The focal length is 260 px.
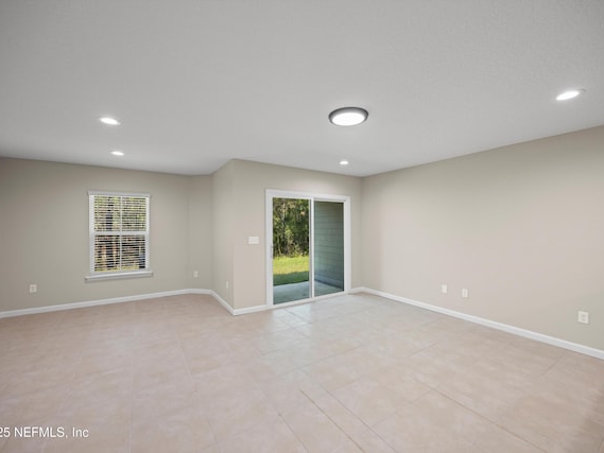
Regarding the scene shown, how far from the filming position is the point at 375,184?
17.3 ft

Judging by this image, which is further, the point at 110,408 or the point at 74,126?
the point at 74,126

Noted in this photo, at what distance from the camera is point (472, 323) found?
3651 millimetres

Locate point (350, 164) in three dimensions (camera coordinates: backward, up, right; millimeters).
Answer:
(-4473, 1081, 867)

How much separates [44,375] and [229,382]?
5.88ft

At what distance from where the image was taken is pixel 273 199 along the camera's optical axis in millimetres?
4549

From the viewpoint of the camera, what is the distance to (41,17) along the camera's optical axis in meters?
1.36

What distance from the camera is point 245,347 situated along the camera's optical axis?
3040 millimetres

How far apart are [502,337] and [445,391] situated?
166cm

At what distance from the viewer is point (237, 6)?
1.26 m

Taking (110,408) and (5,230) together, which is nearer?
(110,408)

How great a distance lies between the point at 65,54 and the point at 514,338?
16.4 ft

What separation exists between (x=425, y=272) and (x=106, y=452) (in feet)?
14.2

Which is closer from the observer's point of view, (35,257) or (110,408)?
(110,408)

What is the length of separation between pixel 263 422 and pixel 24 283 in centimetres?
472

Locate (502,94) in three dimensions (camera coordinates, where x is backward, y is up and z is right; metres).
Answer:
(-2.05, 1.08, 1.65)

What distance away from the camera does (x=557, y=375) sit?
2343 mm

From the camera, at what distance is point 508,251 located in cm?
334

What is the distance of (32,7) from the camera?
130 cm

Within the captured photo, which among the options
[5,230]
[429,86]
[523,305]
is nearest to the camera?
[429,86]

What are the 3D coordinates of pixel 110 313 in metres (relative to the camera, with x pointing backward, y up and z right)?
(-4.25, -1.39, -3.05)

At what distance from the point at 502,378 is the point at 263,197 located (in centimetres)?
374

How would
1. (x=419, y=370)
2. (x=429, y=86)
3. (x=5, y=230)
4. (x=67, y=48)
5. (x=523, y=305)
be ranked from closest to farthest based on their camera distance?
(x=67, y=48), (x=429, y=86), (x=419, y=370), (x=523, y=305), (x=5, y=230)
